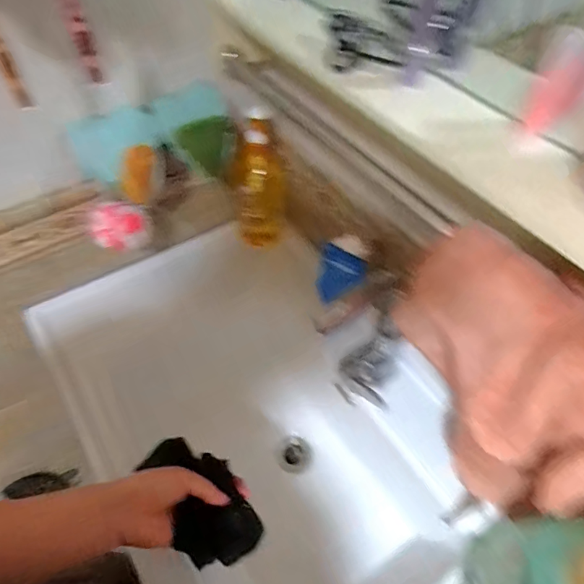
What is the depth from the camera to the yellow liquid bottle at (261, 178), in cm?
74.3
